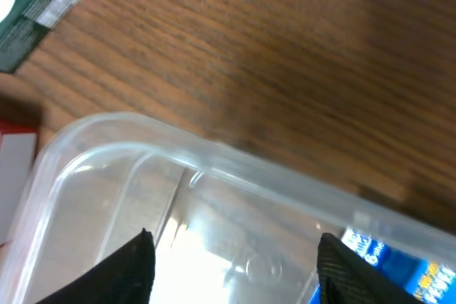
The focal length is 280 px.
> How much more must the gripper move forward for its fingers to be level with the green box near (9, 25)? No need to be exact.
8 cm
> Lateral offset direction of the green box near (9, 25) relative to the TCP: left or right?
left
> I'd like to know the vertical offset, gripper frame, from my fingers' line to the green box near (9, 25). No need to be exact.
7 cm up
